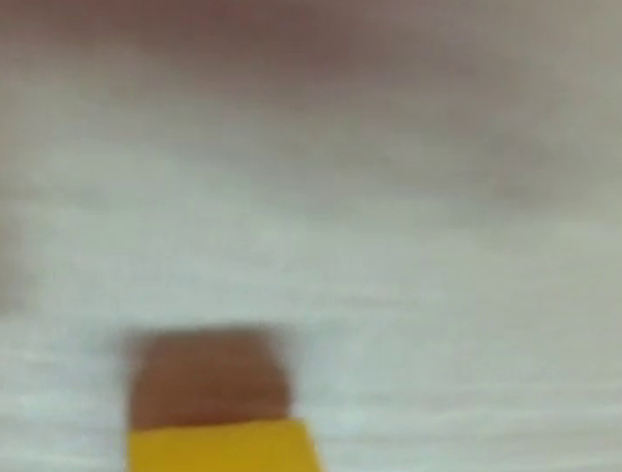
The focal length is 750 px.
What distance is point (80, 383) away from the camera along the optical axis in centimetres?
12.0

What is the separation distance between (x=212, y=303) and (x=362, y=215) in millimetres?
28

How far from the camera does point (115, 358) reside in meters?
0.12

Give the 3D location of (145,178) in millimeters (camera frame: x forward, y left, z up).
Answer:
(108, 24, 8)

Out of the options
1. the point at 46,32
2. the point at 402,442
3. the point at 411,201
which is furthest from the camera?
the point at 402,442

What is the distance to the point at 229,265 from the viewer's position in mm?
117

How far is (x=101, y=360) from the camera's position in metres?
0.12

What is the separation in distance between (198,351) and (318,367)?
0.072ft

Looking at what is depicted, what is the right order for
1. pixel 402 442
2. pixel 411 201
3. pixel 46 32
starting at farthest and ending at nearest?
1. pixel 402 442
2. pixel 411 201
3. pixel 46 32

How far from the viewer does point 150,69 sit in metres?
0.10

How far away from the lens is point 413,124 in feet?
0.38

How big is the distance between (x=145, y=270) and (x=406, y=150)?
0.148 ft

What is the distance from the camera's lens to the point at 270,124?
4.30 inches

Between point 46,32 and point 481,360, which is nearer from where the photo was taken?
point 46,32

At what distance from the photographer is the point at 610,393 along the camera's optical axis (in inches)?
6.08

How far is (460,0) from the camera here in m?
0.11

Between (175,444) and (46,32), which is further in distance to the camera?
(175,444)

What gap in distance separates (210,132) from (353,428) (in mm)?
65

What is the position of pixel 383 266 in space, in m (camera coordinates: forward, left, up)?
(0.125, -0.012, -0.005)

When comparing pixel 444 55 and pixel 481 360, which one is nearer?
pixel 444 55

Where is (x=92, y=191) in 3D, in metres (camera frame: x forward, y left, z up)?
(0.107, 0.032, 0.007)

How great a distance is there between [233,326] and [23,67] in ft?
0.18

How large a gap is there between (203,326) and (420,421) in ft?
0.16
